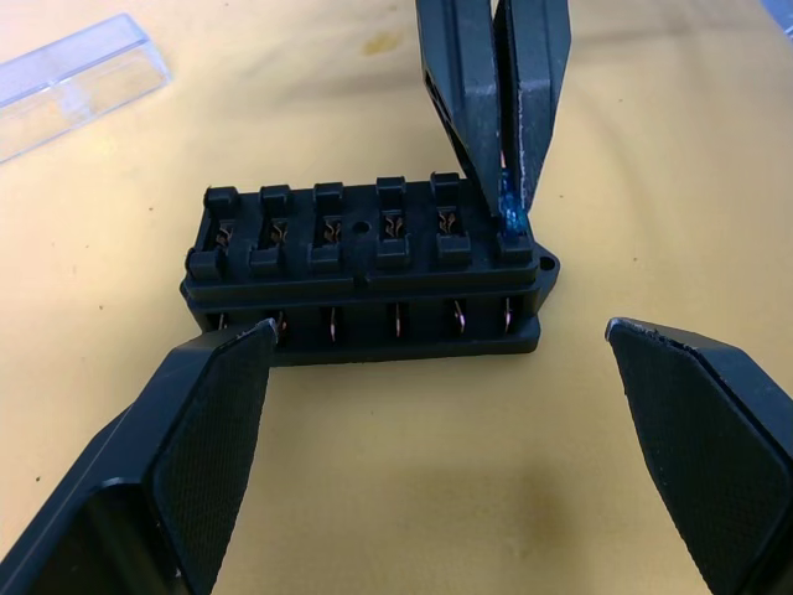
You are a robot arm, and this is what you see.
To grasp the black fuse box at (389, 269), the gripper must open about 0.049 metres.
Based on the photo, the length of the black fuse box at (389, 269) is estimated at 0.103 metres.
